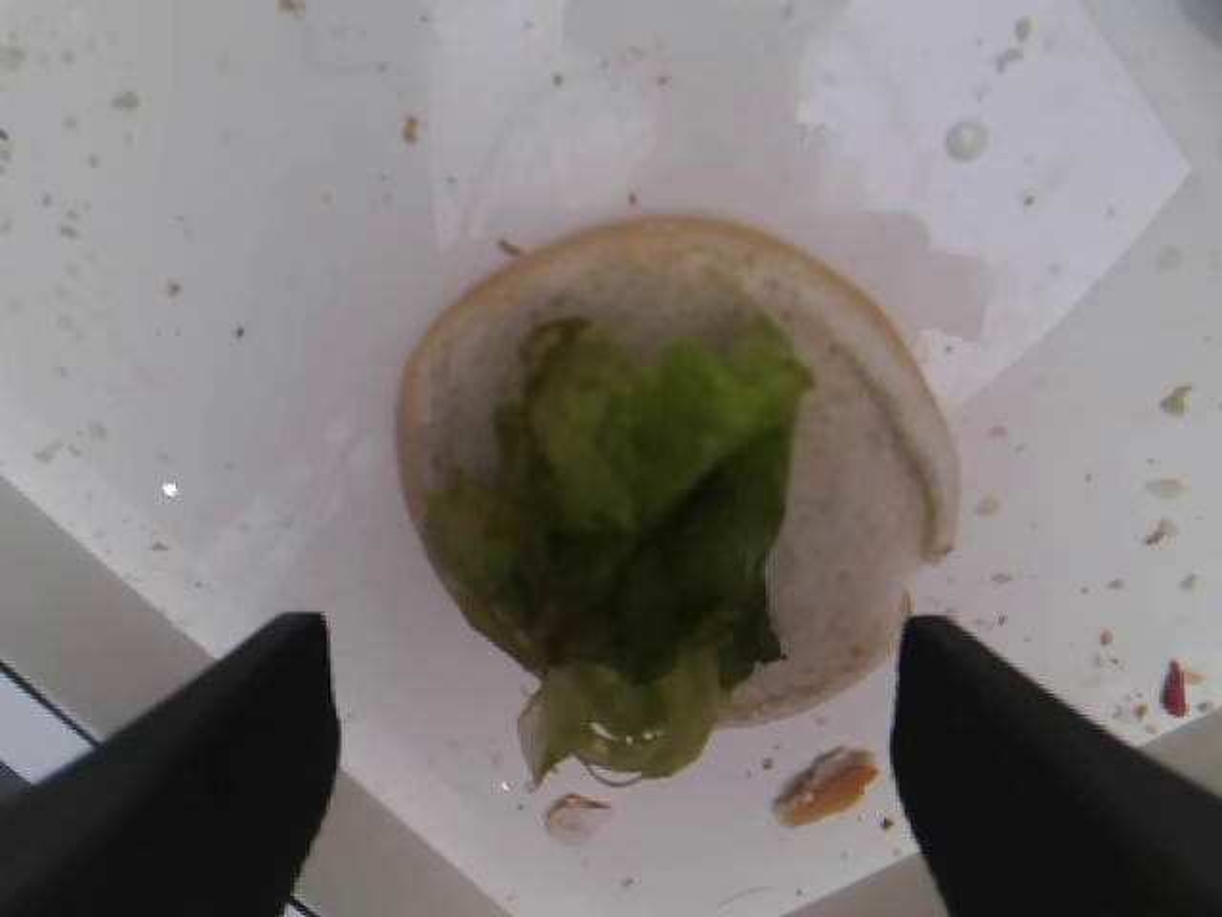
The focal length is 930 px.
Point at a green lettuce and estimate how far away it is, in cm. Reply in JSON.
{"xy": [608, 554], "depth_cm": 12.9}
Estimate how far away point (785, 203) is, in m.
0.146
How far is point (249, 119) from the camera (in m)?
0.148
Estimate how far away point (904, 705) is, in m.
0.116
